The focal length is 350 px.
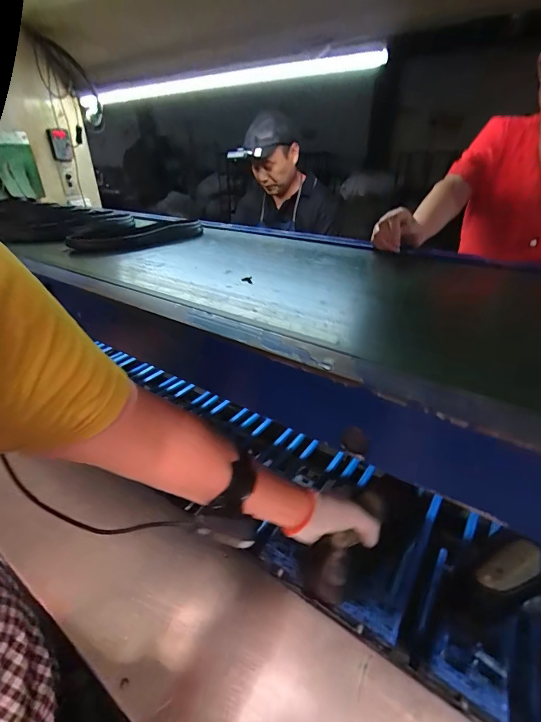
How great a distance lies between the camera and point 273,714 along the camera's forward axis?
419 millimetres

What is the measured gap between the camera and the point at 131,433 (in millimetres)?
340

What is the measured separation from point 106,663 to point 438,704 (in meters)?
0.418

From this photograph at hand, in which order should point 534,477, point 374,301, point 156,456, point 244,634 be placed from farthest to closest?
point 374,301 > point 244,634 > point 156,456 > point 534,477

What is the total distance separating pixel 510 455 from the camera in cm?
22.9

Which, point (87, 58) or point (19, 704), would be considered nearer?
point (19, 704)

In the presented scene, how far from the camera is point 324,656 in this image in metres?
0.462

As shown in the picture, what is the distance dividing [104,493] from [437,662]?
0.592 m

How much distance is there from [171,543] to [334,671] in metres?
0.299

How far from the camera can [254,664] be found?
0.458m

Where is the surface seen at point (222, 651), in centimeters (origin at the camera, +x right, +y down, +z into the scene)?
(-6.4, 38.9, 47.1)

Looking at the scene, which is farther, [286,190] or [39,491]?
[286,190]

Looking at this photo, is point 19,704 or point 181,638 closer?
point 19,704

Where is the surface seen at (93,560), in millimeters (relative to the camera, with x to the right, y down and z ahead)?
(-289, 324, 572)

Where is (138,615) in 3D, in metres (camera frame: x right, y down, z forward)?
(-0.192, 0.369, 0.509)

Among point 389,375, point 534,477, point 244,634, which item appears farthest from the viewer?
point 244,634

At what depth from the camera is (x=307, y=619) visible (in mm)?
495

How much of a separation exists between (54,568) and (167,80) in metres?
1.275

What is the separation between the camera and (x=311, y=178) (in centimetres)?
132.0

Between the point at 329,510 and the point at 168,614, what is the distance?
0.286 m

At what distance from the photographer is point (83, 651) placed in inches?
18.53

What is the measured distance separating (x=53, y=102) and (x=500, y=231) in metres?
1.537

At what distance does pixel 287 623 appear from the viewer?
49.2 centimetres
